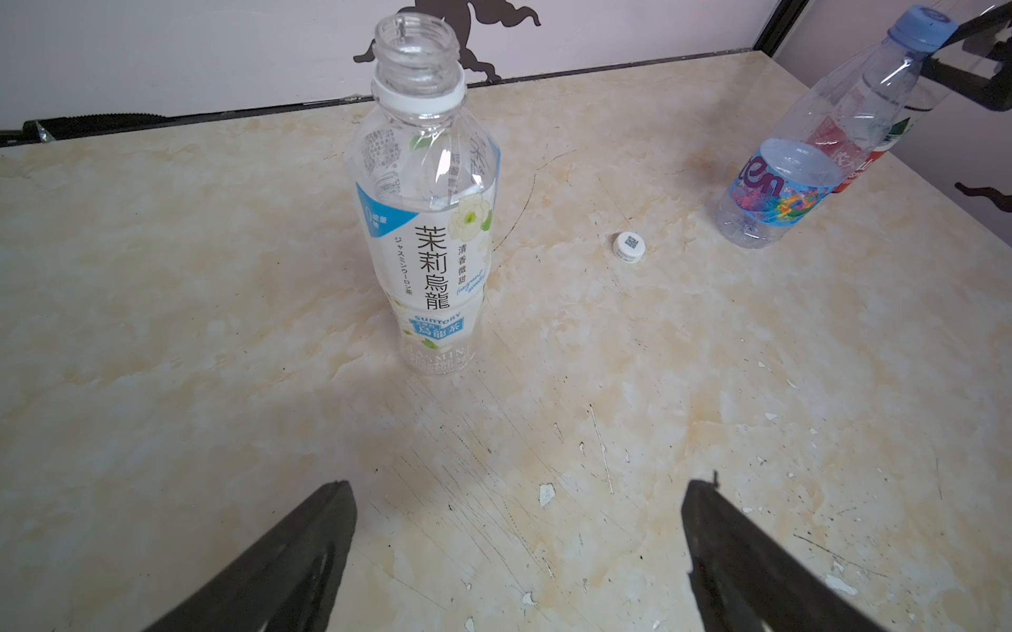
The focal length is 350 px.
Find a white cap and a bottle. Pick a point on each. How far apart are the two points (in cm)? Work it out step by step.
White cap: at (627, 246), depth ~ 34.7 cm
Bottle: at (423, 154), depth ~ 12.5 cm
Offset in the image plane ~ 14.6 cm
Depth offset = 34.7 - 12.5 = 22.2 cm
Total distance = sqrt(offset in the image plane**2 + depth offset**2) = sqrt(14.6**2 + 22.2**2) = 26.6 cm
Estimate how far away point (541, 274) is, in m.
0.333
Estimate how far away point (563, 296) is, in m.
0.323
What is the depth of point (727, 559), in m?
0.076
